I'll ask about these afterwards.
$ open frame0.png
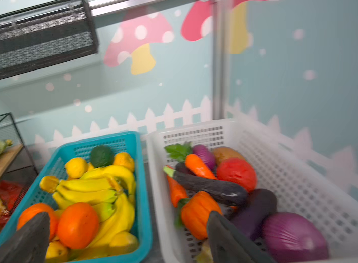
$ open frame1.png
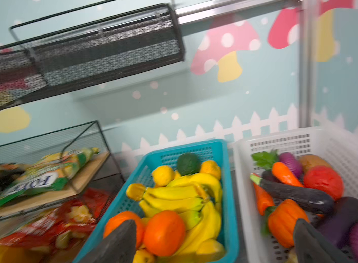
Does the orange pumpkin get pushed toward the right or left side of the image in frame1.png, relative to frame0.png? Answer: Right.
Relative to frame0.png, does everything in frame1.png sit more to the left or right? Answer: Right.
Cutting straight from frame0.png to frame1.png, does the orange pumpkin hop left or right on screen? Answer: Right.
